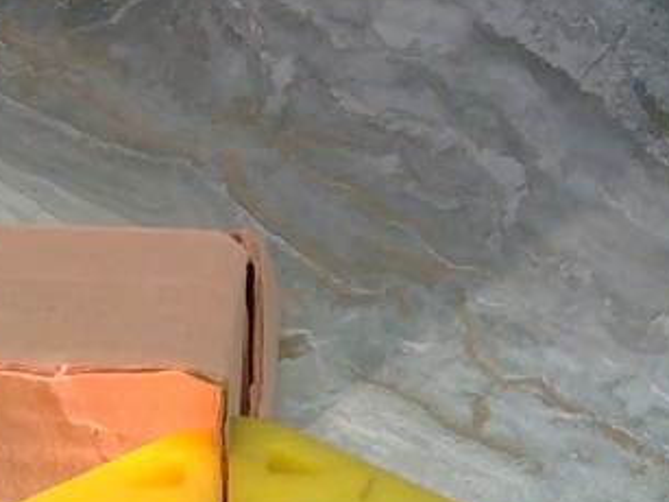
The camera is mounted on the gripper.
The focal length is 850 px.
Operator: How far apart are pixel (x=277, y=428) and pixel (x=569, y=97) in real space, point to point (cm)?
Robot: It comes to 15.2 centimeters.
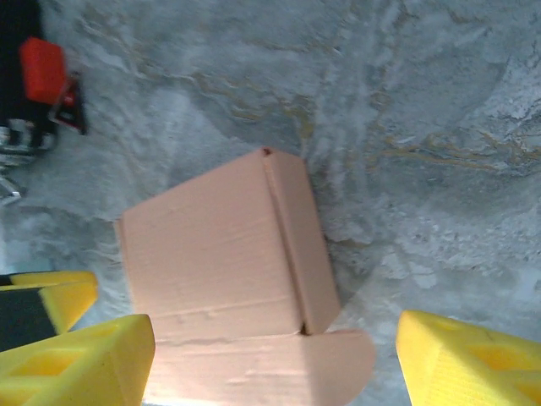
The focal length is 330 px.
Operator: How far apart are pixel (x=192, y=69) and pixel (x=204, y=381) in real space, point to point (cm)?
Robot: It comes to 23.0 centimeters.
